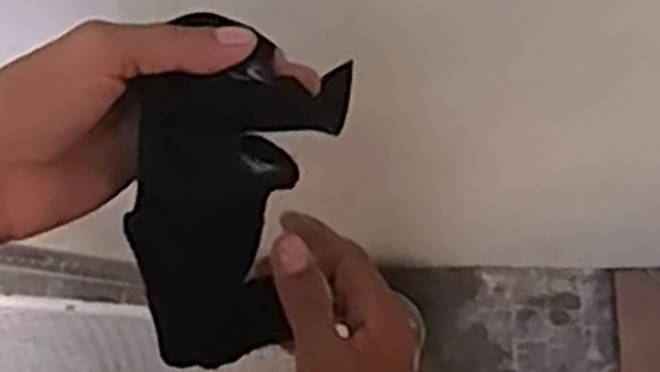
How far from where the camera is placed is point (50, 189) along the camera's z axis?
1.356 ft

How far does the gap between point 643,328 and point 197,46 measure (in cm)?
140.9

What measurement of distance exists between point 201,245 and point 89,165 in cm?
7.3

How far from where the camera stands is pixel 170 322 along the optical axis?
0.494 m

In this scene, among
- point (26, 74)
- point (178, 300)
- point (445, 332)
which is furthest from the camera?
point (445, 332)

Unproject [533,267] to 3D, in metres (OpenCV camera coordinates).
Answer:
(0.346, 0.139, 1.696)

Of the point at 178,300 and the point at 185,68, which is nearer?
the point at 185,68

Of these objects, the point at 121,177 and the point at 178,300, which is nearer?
the point at 121,177

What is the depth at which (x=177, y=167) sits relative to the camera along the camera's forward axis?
453mm

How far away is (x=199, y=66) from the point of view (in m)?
0.411

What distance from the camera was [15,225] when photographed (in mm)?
407

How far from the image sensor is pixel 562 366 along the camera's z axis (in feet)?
5.385

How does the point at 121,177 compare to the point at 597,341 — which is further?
the point at 597,341

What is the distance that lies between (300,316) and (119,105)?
0.384 feet

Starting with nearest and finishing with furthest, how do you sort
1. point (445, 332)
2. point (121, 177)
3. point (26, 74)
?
point (26, 74) < point (121, 177) < point (445, 332)

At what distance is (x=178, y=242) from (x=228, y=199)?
1.23 inches

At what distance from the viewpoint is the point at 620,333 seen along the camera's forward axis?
166.2 centimetres

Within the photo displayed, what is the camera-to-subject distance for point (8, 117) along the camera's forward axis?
387mm

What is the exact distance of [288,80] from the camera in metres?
0.448

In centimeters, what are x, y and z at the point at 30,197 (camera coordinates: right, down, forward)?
(-11.8, 0.4, 40.6)

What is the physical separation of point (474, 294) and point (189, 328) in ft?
3.981

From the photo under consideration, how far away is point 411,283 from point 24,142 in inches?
49.86

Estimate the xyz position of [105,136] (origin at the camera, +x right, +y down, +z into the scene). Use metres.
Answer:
(-0.094, -0.021, 0.428)
